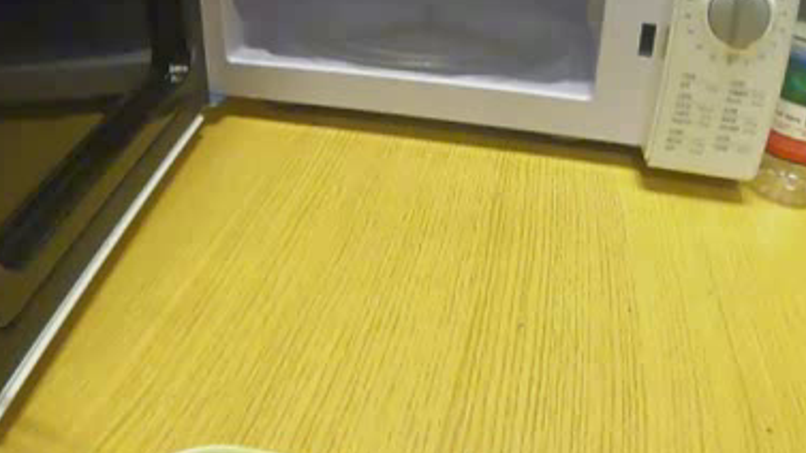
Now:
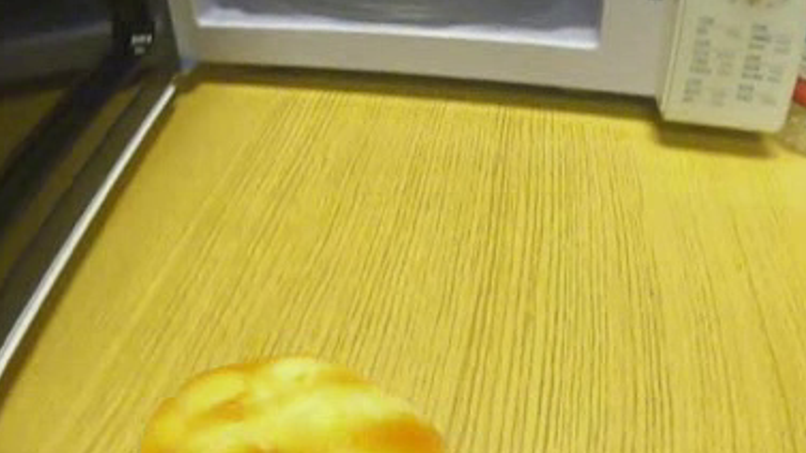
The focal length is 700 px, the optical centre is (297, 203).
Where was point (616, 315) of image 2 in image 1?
[597, 326]
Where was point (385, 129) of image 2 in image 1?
[395, 163]
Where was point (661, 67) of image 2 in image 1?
[648, 118]
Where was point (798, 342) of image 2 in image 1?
[761, 356]
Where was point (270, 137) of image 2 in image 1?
[290, 166]
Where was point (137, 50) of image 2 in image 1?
[174, 79]
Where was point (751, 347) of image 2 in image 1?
[718, 358]
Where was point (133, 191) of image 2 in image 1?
[163, 206]
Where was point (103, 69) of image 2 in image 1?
[142, 95]
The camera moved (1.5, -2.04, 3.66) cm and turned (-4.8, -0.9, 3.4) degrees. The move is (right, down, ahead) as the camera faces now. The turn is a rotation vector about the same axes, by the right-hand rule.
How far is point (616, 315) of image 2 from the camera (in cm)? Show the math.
In image 1: (597, 326)
Lens distortion: too large to triangulate
Estimated depth ≈ 25.8 cm
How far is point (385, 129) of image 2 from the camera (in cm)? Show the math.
In image 1: (395, 163)
Lens distortion: too large to triangulate
Estimated depth ≈ 39.4 cm
